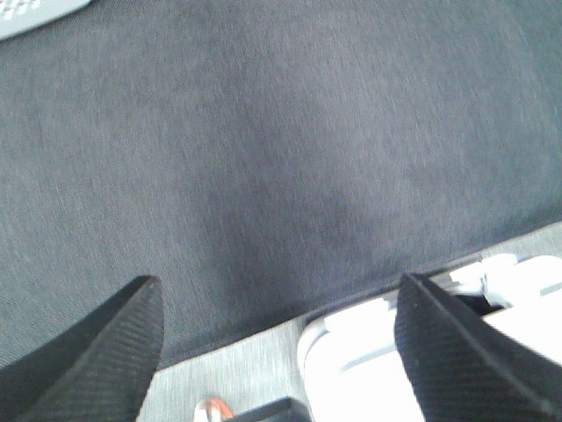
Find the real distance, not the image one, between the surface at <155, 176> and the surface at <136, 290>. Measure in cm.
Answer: ~24.7 centimetres
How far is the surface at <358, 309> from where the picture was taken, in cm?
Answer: ~33.8 centimetres
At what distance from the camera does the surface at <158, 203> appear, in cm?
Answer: ~33.8 centimetres
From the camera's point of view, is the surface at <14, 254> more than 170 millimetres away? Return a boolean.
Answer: True
